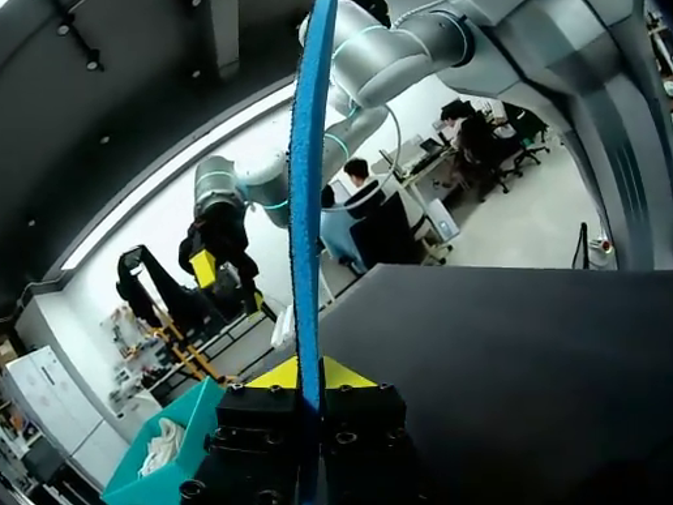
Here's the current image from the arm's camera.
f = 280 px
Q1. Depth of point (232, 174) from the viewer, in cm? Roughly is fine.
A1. 49cm.

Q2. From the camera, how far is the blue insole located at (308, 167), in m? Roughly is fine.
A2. 0.07m.

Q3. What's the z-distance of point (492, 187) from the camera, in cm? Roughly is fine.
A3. 314cm.

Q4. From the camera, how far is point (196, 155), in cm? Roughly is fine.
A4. 285cm.

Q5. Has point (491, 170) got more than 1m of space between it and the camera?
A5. Yes.

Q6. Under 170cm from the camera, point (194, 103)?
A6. No.

